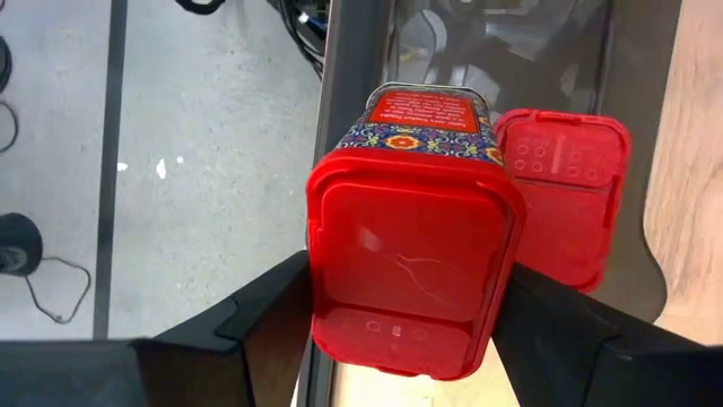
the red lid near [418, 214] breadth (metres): 0.05
